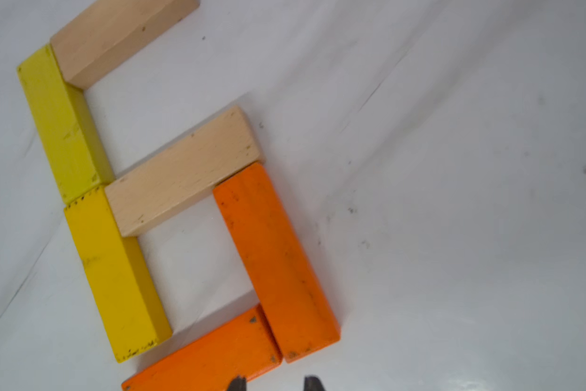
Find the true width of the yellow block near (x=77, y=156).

31 mm

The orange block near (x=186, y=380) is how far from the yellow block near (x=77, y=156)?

132 mm

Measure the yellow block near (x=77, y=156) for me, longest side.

88 mm

